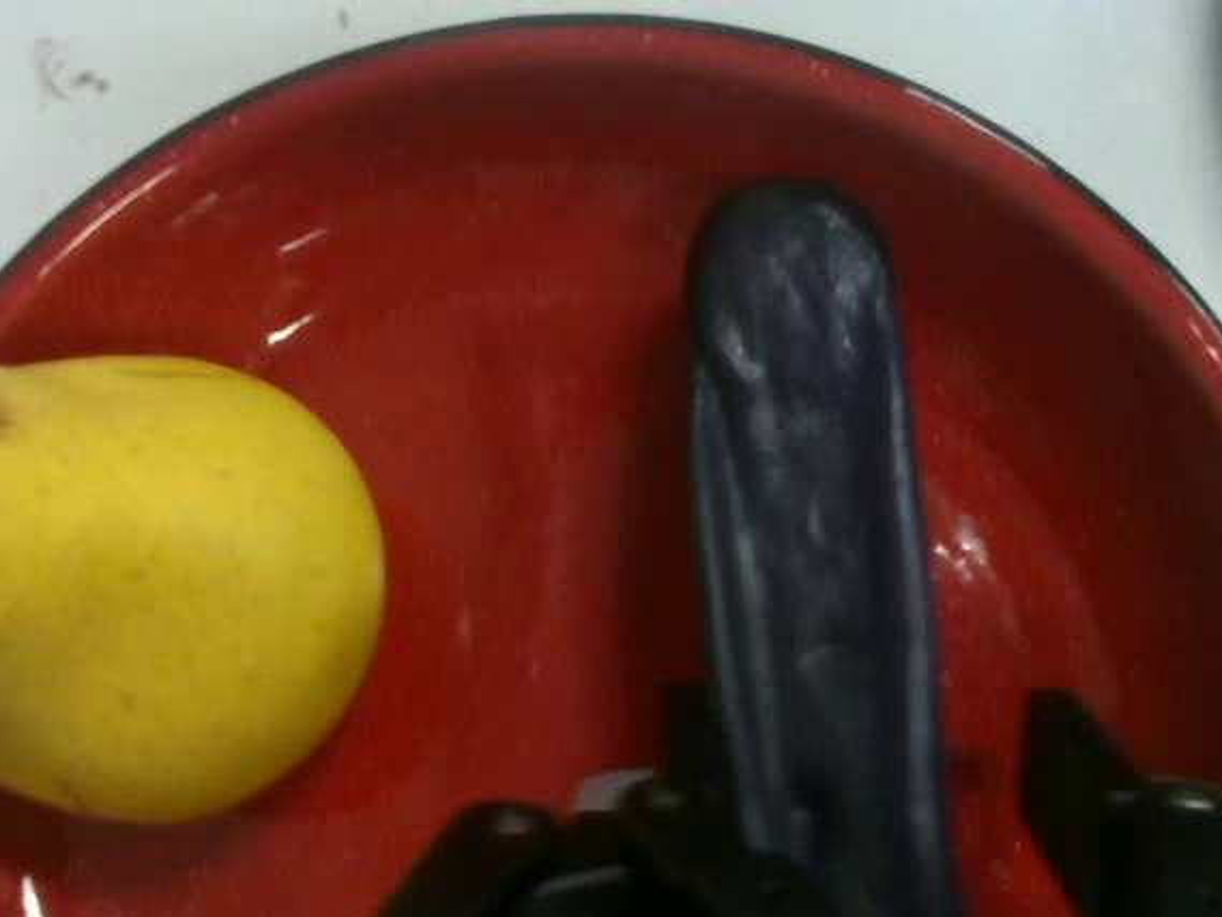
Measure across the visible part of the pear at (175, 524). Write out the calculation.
Physical size ≈ 6.6 cm
Opposite edges: (175, 359), (175, 819)
Apparent size = 819 − 359 = 460 px
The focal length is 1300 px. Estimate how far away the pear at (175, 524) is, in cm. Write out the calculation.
Depth = focal length × physical size / apparent size = 1300 × 6.6 / 460 = 18.7 cm
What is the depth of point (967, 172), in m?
0.208
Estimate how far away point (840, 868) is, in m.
0.179
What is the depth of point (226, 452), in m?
0.180
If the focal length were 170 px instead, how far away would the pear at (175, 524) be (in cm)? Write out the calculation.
Depth = focal length × physical size / apparent size = 170 × 6.6 / 460 = 2.4 cm
